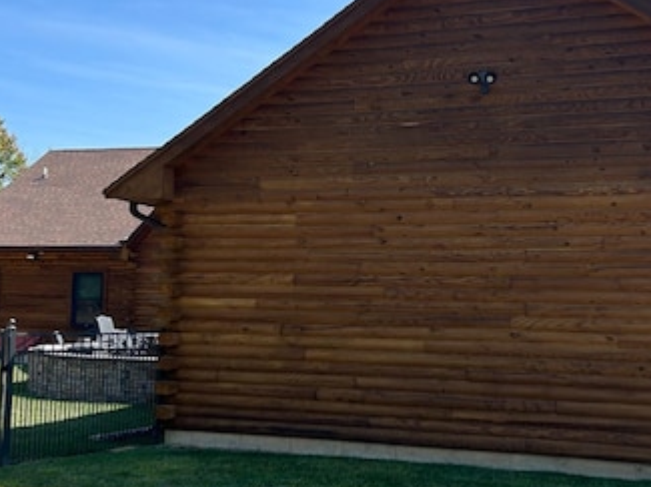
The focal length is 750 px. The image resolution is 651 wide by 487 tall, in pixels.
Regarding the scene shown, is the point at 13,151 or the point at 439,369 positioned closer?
the point at 439,369

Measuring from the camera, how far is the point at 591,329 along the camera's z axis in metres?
8.55

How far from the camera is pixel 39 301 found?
888 inches

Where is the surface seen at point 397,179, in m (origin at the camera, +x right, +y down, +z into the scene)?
(0.89, -0.79, 9.31)

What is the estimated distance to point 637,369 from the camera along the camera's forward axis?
8.39 m

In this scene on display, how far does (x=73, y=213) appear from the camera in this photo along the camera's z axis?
23.8 metres

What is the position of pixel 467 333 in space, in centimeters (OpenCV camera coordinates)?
(168, 107, 895)

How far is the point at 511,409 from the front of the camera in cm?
875

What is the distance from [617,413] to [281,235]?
4490 mm

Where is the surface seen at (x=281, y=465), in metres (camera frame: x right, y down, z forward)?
(-0.52, 2.59, 8.72)

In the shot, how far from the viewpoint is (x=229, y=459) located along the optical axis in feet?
29.7

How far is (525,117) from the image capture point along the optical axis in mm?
8939

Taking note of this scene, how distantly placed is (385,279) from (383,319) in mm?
494

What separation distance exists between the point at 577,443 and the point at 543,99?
3969 millimetres

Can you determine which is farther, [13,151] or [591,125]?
[13,151]

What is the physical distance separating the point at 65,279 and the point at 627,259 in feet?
58.9

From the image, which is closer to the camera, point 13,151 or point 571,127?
point 571,127

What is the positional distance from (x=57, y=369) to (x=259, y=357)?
6268mm

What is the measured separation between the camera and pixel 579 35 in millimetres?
8854

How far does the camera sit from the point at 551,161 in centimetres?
877

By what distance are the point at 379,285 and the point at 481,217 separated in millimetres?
1490
